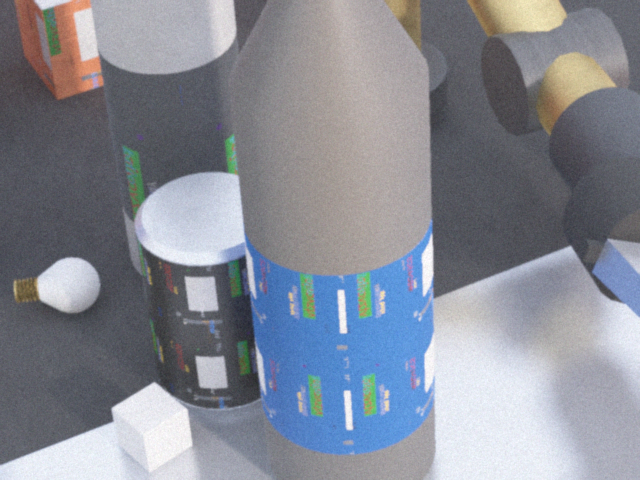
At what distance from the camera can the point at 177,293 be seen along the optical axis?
0.897 m

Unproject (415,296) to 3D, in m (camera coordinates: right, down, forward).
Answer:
(0.044, 0.026, 0.823)

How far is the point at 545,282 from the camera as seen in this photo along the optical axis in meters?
1.017

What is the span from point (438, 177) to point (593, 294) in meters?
0.142

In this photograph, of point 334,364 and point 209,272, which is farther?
point 209,272

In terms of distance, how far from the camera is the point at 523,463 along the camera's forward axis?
90.9cm

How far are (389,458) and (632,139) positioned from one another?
204mm

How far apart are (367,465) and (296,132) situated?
20.3 centimetres

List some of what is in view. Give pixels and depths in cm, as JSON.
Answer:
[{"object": "block", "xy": [152, 426], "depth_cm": 90.5}, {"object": "bulb", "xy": [62, 286], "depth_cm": 99.9}]

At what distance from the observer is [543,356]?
0.969 meters

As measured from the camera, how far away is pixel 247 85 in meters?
0.758

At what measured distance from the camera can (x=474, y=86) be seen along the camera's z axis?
1174mm

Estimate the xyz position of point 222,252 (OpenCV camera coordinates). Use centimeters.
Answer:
(-4.8, 0.6, 88.2)

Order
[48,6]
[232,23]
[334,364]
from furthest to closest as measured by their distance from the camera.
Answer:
[48,6]
[232,23]
[334,364]

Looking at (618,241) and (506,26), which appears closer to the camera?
(618,241)

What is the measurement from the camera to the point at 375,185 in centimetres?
76.5

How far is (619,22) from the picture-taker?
4.016ft

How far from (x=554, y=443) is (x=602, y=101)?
181 millimetres
